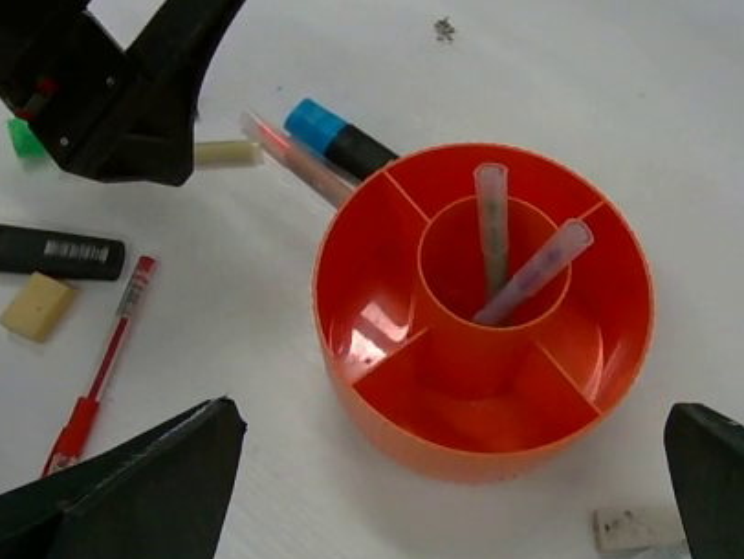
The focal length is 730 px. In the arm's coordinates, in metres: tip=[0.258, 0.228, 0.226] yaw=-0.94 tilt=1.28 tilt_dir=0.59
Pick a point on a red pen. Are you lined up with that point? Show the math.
Red pen: pixel (70, 446)
Going straight down, the gripper lands at: (409, 544)
Error right in the image ~ -0.167 m
Error up in the image ~ 0.043 m
Image right, in the arm's axes = (cos(yaw), sin(yaw)) = (cos(-0.94), sin(-0.94)) = (0.590, -0.808)
Image up, in the arm's axes = (-sin(yaw), cos(yaw)) = (0.808, 0.590)
Move = error right * image right + error up * image up = -0.167 * (0.590, -0.808) + 0.043 * (0.808, 0.590) = (-0.064, 0.160) m
Goal = tip + move = (0.258, 0.228) + (-0.064, 0.160) = (0.194, 0.388) m
Distance to move = sqrt((-0.064)**2 + 0.160**2) = 0.172 m
Lined up (within 0.02 m)? 0.172 >= 0.02, so no
